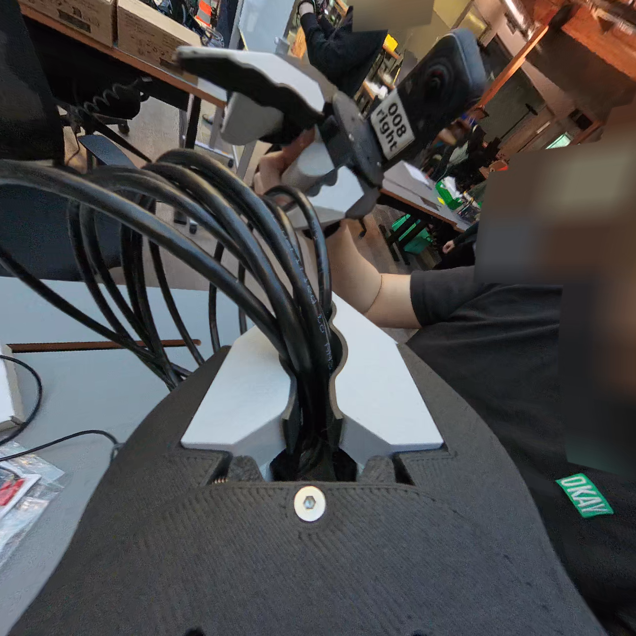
Between the point at [326, 32] and the white table at [86, 385], the nearer to the camera turns out to be the white table at [86, 385].
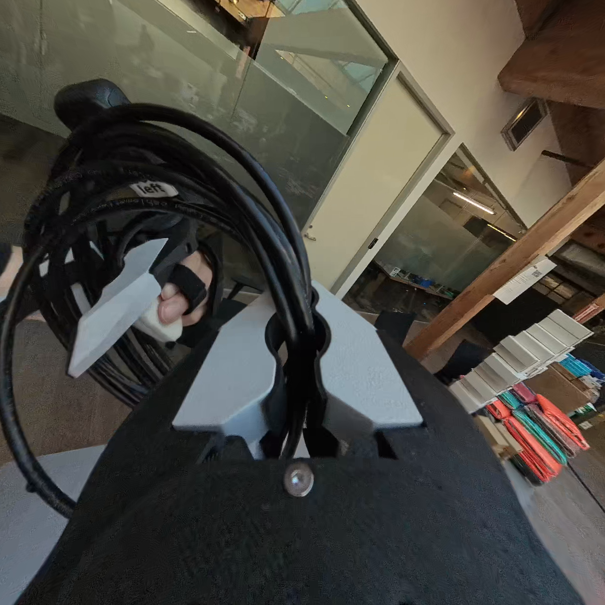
Between the point at [523, 497] and the point at [83, 303], the nearer to the camera turns out to be the point at [83, 303].
